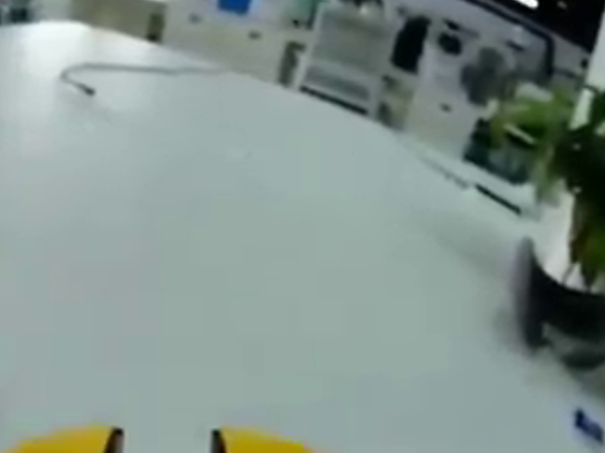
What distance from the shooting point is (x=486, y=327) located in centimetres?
46.3

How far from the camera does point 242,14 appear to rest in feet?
10.76

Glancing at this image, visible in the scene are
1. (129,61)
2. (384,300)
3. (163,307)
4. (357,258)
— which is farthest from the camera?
(129,61)

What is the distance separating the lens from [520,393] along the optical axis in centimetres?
38.6

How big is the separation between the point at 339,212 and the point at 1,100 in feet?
1.52

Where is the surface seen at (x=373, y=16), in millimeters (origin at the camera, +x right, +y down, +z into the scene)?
(448, -1122, 2447)

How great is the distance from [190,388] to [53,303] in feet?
0.35

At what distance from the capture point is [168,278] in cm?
35.0

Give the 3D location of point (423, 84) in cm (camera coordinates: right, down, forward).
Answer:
(73.9, -79.4, 265.5)

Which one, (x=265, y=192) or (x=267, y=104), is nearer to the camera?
(x=265, y=192)

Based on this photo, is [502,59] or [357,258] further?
[502,59]

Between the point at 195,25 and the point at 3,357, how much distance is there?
2.80 meters

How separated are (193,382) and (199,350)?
0.03 metres

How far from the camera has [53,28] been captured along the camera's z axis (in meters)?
1.03

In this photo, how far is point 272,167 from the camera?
2.055 feet

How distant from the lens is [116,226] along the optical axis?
1.253 ft

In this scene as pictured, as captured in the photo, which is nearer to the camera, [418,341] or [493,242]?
[418,341]

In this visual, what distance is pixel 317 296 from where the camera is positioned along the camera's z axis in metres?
0.41

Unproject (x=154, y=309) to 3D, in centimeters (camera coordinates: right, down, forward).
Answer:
(-10.0, 5.9, 31.5)

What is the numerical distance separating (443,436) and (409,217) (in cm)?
37.1

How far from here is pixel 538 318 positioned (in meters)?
0.44

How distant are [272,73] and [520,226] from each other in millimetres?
2146

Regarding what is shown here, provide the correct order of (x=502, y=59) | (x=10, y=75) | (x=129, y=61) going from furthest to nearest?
(x=502, y=59) → (x=129, y=61) → (x=10, y=75)
